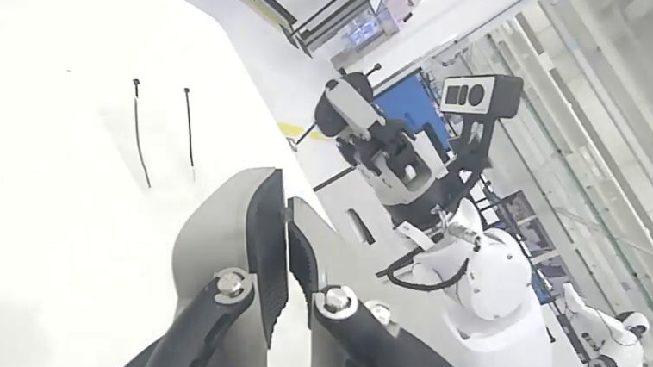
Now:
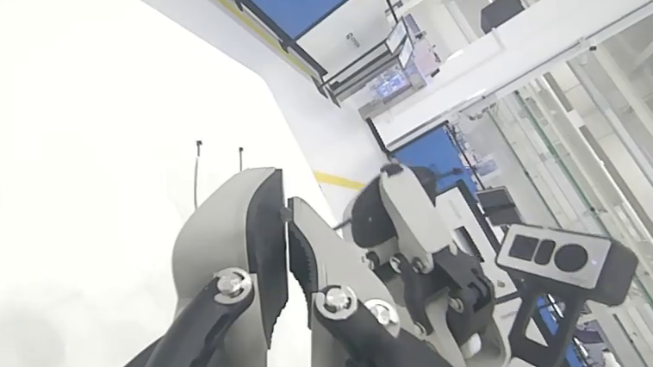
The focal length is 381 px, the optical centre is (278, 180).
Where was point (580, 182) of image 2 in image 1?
[547, 123]
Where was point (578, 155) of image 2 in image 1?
[546, 97]
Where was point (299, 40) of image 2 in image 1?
out of view
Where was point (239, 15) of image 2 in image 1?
out of view
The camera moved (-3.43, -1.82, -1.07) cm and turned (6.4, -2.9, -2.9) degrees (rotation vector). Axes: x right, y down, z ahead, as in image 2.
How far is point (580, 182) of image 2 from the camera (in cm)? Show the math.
Same point in image 1: (547, 123)
Lens distortion: small
With the camera's turn undone = (547, 123) rotated by (-6.4, 2.9, 2.9) degrees = (576, 179)
Parallax in x = 576 − 580 = -4 px, too small to triangulate
Depth by eye ≈ 385.3 cm
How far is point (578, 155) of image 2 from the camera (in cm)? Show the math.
Same point in image 1: (546, 97)
Lens distortion: small
With the camera's turn undone = (546, 97) rotated by (-6.4, 2.9, 2.9) degrees = (574, 153)
Parallax in x = 574 − 578 = -4 px, too small to triangulate
Depth by eye ≈ 386.5 cm
